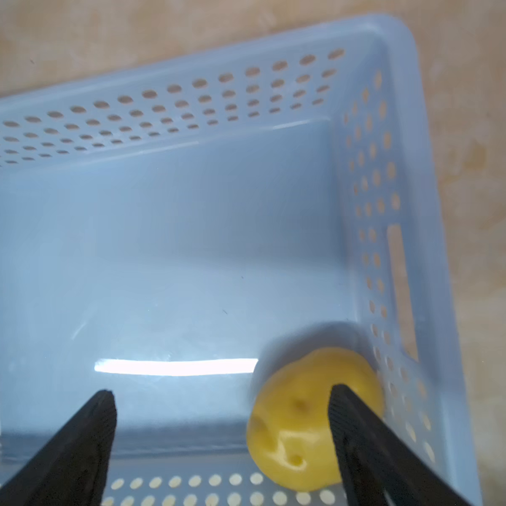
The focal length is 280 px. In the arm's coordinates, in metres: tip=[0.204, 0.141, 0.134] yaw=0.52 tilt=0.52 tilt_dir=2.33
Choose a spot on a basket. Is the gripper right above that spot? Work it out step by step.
Basket: at (107, 230)
Going straight down, the gripper lands at: (246, 321)
Offset right in the image ≈ -0.114 m
Offset up in the image ≈ 0.065 m
Image right, in the arm's axes = (cos(yaw), sin(yaw)) = (cos(0.52), sin(0.52)) = (0.868, 0.497)
Image up, in the arm's axes = (-sin(yaw), cos(yaw)) = (-0.497, 0.868)
Move = offset right × image right + offset up × image up = -0.114 × (0.868, 0.497) + 0.065 × (-0.497, 0.868) = (-0.131, 0.000) m
New position = tip + move = (0.204, 0.141) + (-0.131, 0.000) = (0.073, 0.141) m
Length of the move = √((-0.131)² + 0.000²) = 0.131 m
Lined up (within 0.02 m)? 0.131 ≥ 0.02, so no
